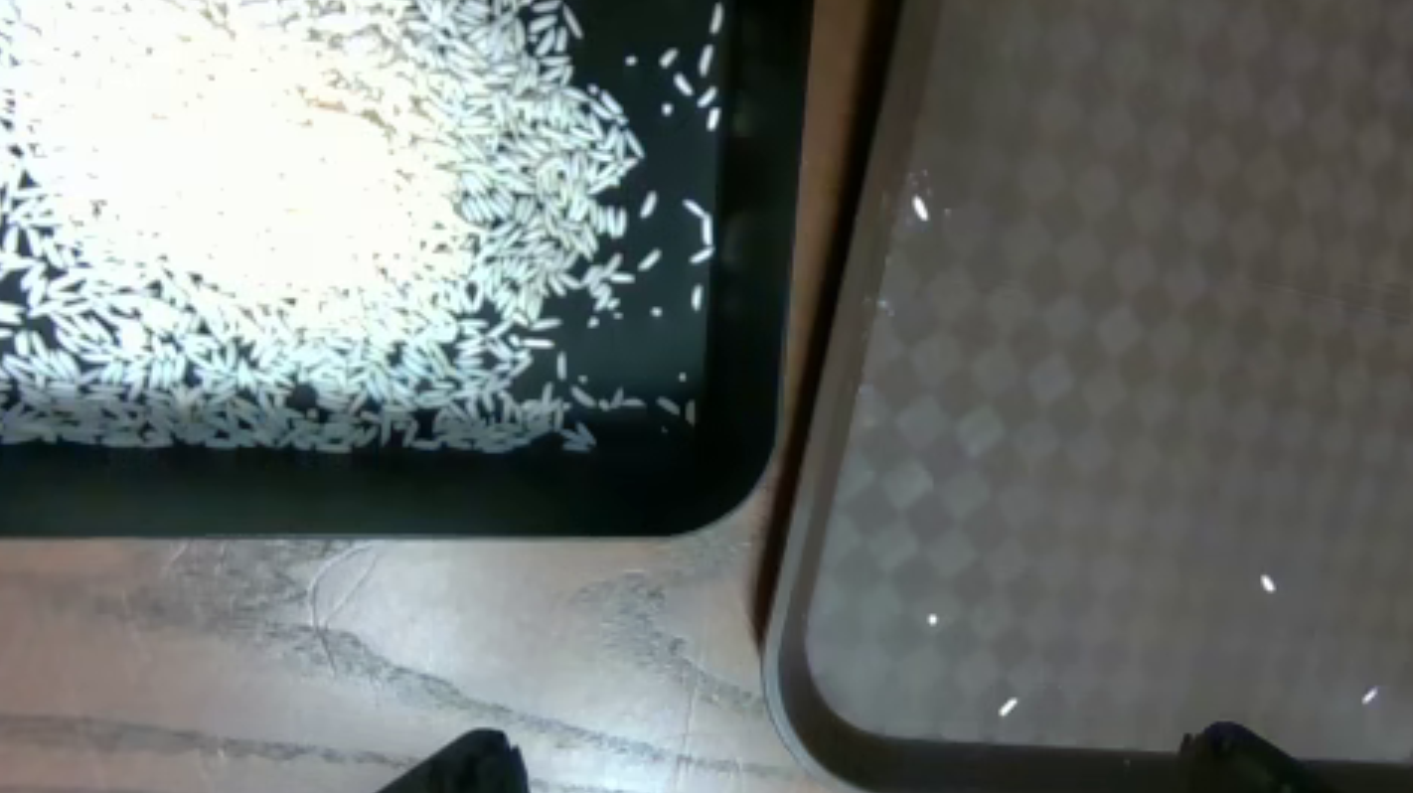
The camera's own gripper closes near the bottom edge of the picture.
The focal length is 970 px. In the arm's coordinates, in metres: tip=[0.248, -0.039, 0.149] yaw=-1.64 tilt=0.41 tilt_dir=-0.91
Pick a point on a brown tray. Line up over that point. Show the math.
Brown tray: pixel (1319, 150)
Where the gripper would land: (652, 472)
Error right in the image: about 0.193 m
Error up in the image: about 0.084 m
Image right, in the arm's axes = (cos(yaw), sin(yaw)) = (cos(-1.64), sin(-1.64)) = (-0.069, -0.998)
Image up, in the arm's axes = (-sin(yaw), cos(yaw)) = (0.998, -0.069)
Move = error right * image right + error up * image up = 0.193 * (-0.069, -0.998) + 0.084 * (0.998, -0.069) = (0.071, -0.198) m
Target = tip + move = (0.248, -0.039) + (0.071, -0.198) = (0.319, -0.237) m
Distance to move = sqrt(0.071^2 + (-0.198)^2) = 0.210 m
Already lined up (within 0.02 m)? 0.210 >= 0.02, so no
